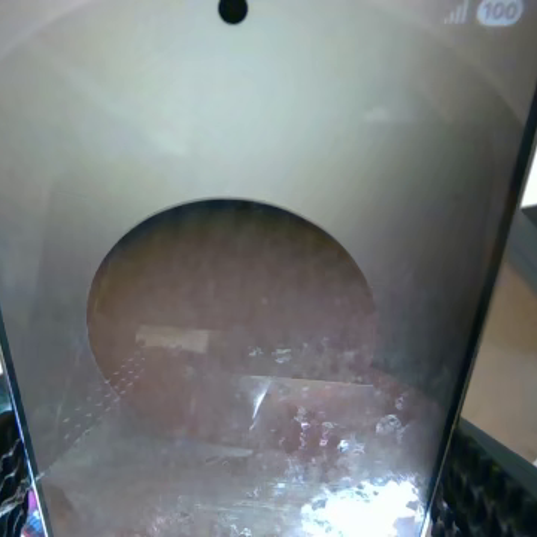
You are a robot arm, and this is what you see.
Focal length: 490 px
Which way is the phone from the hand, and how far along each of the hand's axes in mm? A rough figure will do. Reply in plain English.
To get to the phone: 3 millimeters right, 56 millimeters up and 2 millimeters back.
